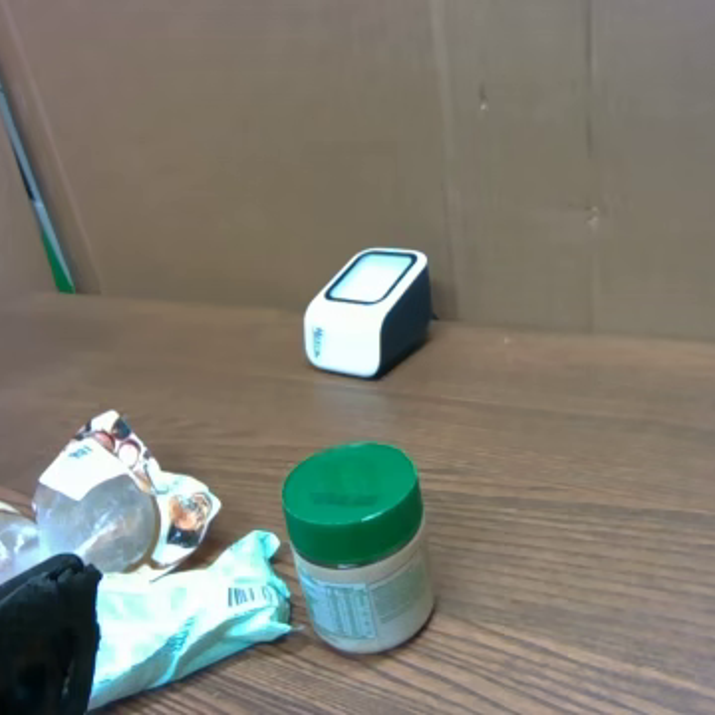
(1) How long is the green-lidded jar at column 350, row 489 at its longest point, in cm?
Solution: 10.1
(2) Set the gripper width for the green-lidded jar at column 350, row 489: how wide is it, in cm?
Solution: 6.1
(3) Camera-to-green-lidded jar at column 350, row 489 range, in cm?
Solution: 30.4
